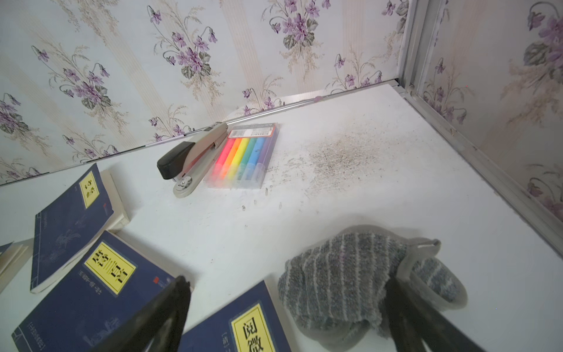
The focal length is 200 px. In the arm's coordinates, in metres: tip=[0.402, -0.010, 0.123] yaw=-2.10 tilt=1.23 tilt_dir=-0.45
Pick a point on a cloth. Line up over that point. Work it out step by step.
Cloth: pixel (335, 283)
Going straight down, the gripper lands at: (308, 327)
Gap right in the picture ≈ 0.028 m
Gap up in the picture ≈ 0.023 m
Picture right, in the arm's axes = (cos(yaw), sin(yaw)) = (cos(-2.10), sin(-2.10)) = (-0.505, -0.863)
Picture up, in the arm's axes = (-sin(yaw), cos(yaw)) = (0.863, -0.505)
Move = gap right × picture right + gap up × picture up = 0.028 × (-0.505, -0.863) + 0.023 × (0.863, -0.505) = (0.006, -0.036) m
New position = tip + move = (0.402, -0.010) + (0.006, -0.036) = (0.408, -0.046) m
Distance to move = √(0.006² + (-0.036)²) = 0.036 m
Lined up already (within 0.02 m)? 0.036 ≥ 0.02, so no
